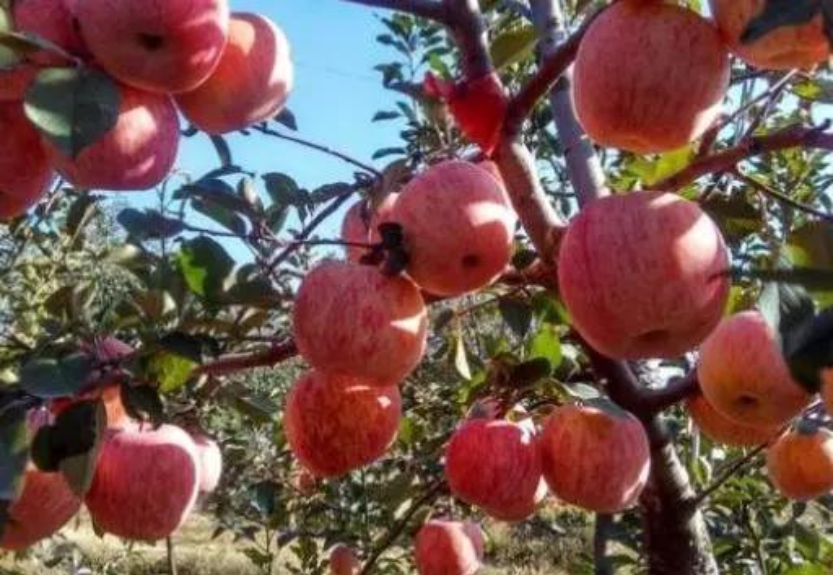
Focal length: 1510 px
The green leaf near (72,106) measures 5 cm across.
